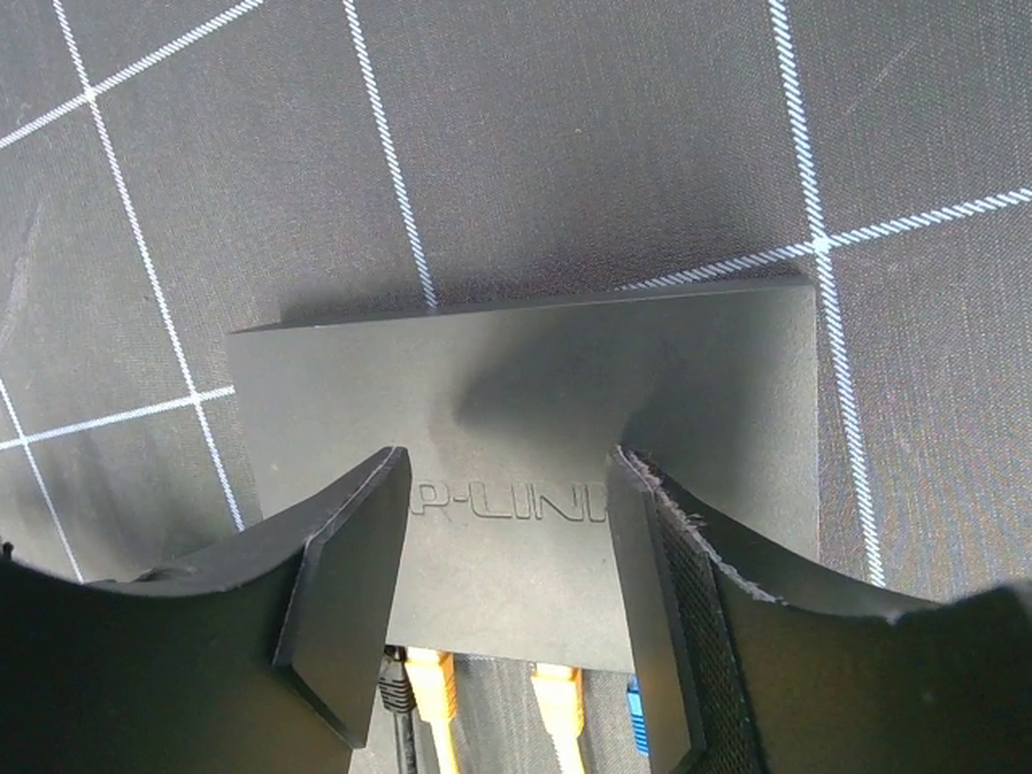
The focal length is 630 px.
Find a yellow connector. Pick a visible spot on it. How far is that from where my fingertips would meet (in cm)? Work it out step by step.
Where the fingertips would meet: at (506, 462), depth ≈ 14.9 cm
Yellow connector: at (557, 684), depth ≈ 19.0 cm
Ahead = object depth − fingertip depth = 19.0 − 14.9 = 4.1 cm
Right of the fingertips ≈ 1.4 cm
Down from the fingertips ≈ 7.2 cm
Total distance = √(ahead² + right² + down²) = √(4.1² + 1.4² + 7.2²) = 8.4 cm
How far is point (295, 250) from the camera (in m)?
0.198
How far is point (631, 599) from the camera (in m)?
0.125
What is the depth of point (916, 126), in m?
0.137
